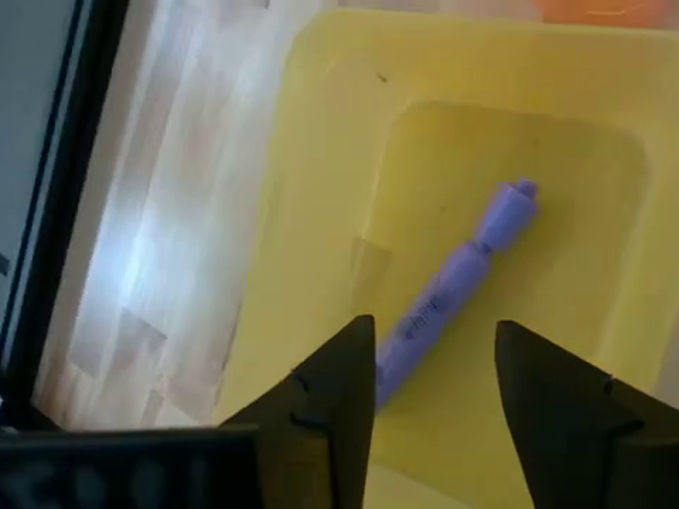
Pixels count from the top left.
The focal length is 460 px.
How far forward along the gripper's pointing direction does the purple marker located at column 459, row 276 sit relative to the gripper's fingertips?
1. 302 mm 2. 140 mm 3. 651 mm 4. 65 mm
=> 4
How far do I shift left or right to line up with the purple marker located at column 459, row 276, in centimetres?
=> Right: 1.2 cm
